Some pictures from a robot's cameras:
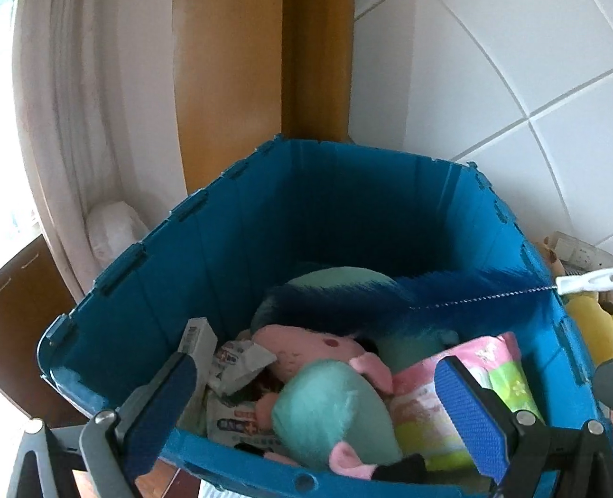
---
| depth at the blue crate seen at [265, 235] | 489 mm |
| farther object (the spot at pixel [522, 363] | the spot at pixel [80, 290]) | the spot at pixel [80, 290] |
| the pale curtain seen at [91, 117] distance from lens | 823 mm |
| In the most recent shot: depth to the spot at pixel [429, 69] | 517 mm |
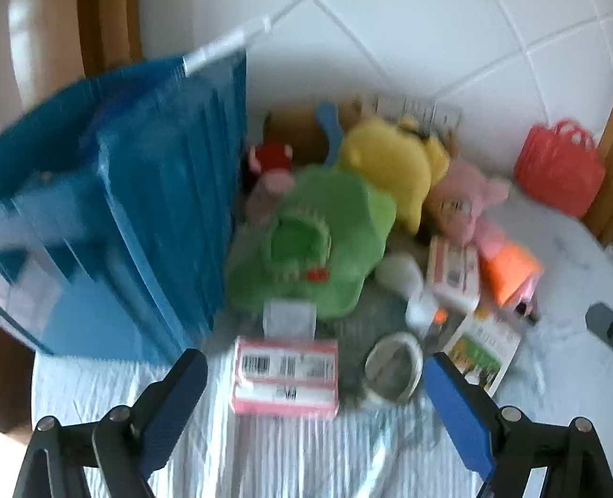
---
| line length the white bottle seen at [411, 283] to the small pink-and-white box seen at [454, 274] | 76 mm |
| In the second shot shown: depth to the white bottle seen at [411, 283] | 384 mm |
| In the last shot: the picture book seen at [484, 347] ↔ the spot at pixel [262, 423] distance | 323 mm |
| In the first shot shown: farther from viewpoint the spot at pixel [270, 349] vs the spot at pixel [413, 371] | the spot at pixel [270, 349] |
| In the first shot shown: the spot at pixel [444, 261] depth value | 540 mm |
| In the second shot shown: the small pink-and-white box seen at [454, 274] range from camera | 394 mm |
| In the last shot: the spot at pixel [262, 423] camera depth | 285 mm |
